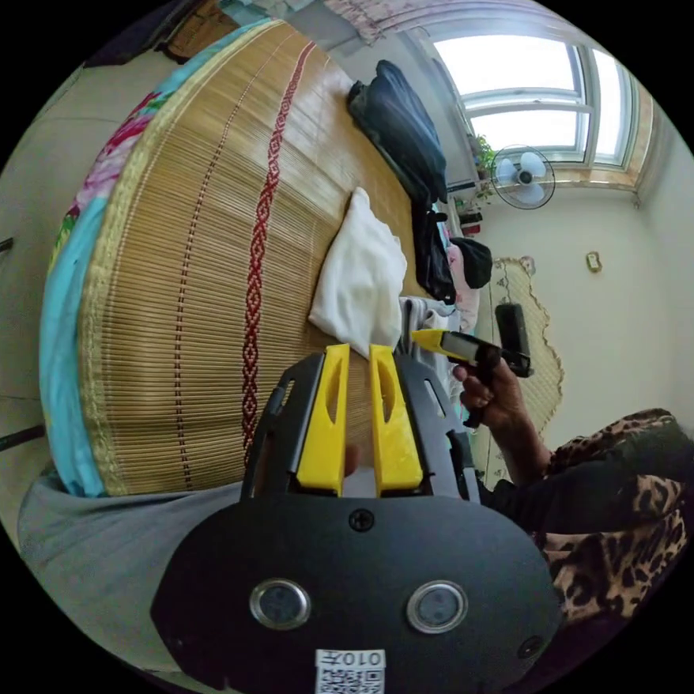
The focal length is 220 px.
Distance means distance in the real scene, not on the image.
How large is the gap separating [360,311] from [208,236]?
0.201m

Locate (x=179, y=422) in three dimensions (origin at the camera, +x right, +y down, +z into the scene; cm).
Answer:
(-12.8, 5.7, 13.5)

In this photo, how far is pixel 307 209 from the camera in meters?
0.226

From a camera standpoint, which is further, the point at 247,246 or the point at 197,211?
the point at 247,246

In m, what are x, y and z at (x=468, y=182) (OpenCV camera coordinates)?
(1.045, -1.428, 1.440)

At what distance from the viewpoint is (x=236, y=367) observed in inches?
6.92

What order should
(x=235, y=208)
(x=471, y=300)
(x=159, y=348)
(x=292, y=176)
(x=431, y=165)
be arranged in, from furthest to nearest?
(x=471, y=300) → (x=431, y=165) → (x=292, y=176) → (x=235, y=208) → (x=159, y=348)

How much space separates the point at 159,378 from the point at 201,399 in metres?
0.038

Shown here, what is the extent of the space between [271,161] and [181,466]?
0.300 meters

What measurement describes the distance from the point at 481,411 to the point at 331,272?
0.857 feet

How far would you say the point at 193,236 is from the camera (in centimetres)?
13.7

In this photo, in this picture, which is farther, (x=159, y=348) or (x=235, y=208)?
(x=235, y=208)

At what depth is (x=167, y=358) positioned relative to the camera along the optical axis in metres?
0.131

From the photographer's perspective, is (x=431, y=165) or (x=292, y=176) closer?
(x=292, y=176)

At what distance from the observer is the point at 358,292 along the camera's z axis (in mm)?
288

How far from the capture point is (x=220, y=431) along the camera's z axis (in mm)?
161

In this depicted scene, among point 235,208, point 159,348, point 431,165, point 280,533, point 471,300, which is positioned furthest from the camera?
point 471,300

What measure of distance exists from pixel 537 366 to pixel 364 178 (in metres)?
2.180

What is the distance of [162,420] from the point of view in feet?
0.410

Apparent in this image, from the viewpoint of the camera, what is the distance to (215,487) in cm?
15.1

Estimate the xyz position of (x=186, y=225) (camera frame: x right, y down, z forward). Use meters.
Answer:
(-0.125, -0.095, 0.132)

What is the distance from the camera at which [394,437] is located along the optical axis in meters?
0.073

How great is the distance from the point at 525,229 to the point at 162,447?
2840mm
